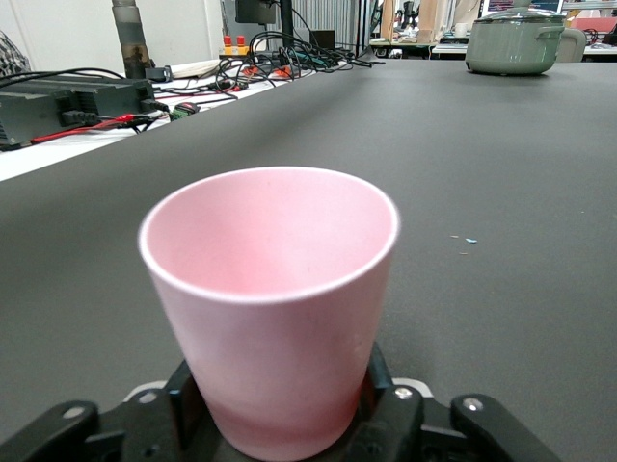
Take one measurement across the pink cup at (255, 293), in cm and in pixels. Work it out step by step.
Physical size ~ 9.7 cm
Opposite edges: (224, 436), (283, 166)
Size in pixels = sqrt((283 - 224)**2 + (436 - 166)**2) = 276 px
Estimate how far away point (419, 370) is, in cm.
15.8
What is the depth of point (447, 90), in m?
0.826
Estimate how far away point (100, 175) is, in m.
0.375
